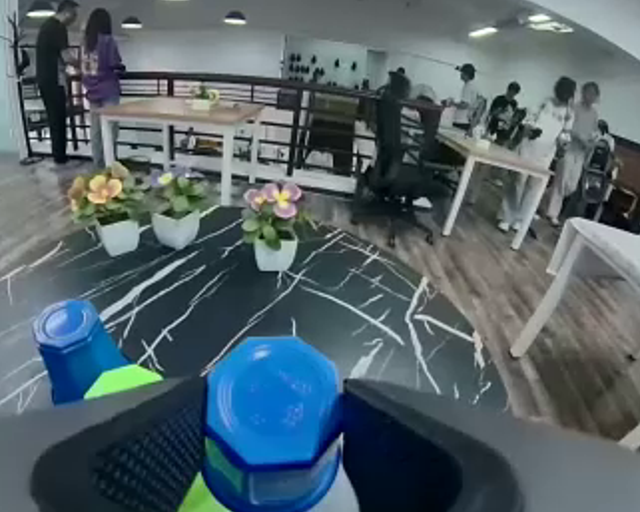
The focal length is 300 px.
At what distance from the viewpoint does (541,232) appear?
2.963m

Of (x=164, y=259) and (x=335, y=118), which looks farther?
(x=335, y=118)

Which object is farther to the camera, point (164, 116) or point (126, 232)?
point (164, 116)

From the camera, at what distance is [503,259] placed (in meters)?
2.297

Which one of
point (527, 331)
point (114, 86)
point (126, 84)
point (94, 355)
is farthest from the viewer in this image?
point (126, 84)

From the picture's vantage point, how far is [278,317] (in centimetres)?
42.6

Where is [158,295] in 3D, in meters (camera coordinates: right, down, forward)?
(-0.238, 0.063, 0.408)

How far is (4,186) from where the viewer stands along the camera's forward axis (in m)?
1.857

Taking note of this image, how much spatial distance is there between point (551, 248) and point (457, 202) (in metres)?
1.279

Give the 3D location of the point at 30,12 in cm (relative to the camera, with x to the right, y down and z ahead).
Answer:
(-358.5, -308.0, 205.9)

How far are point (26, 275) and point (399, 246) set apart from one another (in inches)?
82.96

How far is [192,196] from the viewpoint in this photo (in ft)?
1.527

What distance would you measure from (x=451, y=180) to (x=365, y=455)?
9.245 ft

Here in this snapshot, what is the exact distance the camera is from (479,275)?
2033 mm

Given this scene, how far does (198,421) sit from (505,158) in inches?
106.08

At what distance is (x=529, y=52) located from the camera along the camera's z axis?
3.743 meters

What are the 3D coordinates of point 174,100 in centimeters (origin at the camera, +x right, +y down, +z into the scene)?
(-109.0, -118.6, 194.7)

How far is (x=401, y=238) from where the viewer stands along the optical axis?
2.282 meters

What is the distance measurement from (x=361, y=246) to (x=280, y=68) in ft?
13.830

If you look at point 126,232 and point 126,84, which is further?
point 126,84

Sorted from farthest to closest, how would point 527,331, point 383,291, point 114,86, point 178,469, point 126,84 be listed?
point 126,84 → point 114,86 → point 527,331 → point 383,291 → point 178,469

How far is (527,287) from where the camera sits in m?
2.012

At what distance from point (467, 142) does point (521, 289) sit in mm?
1290
